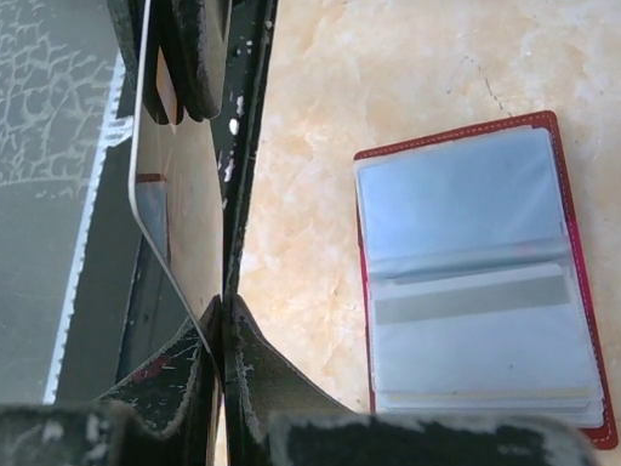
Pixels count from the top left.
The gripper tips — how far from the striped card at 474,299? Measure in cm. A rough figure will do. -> Looks like 15cm.
